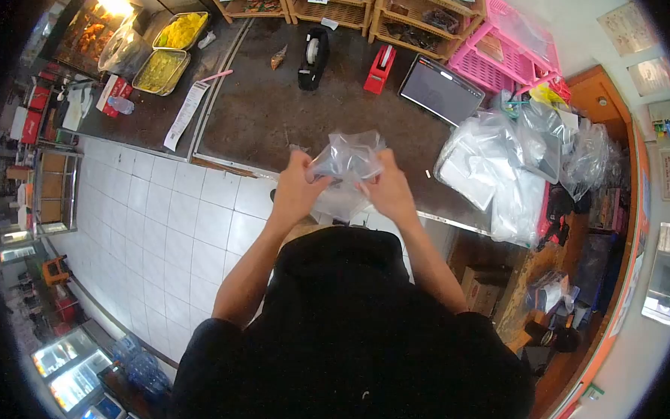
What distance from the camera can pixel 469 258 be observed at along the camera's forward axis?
0.953 meters

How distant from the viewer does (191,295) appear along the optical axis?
60.13 inches

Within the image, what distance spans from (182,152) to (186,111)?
0.153 m

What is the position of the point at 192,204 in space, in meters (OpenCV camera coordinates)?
(-1.077, -0.030, 1.512)

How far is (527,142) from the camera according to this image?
609 mm

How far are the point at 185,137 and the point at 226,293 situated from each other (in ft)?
2.027

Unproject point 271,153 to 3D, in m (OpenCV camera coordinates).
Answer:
(-0.198, -0.172, 0.684)

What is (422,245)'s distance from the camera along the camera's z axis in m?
0.367

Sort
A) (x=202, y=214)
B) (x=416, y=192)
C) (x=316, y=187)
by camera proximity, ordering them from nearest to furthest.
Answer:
1. (x=316, y=187)
2. (x=416, y=192)
3. (x=202, y=214)

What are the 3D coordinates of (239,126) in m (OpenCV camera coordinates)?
(-0.321, -0.273, 0.687)

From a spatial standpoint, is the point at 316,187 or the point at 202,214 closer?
the point at 316,187

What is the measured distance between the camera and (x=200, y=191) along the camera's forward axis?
1.497 m

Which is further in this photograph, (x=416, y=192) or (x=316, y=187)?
(x=416, y=192)

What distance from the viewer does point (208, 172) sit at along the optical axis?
152.0cm

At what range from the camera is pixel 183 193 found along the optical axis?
4.903 ft

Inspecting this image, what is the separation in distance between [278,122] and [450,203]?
0.620 m

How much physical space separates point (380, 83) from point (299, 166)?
18.58 inches

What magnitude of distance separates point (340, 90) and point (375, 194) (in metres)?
0.469

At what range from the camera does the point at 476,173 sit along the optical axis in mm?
666

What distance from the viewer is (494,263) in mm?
777

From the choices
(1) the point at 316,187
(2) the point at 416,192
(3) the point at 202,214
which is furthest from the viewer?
(3) the point at 202,214

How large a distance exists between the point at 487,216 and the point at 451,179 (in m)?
0.201
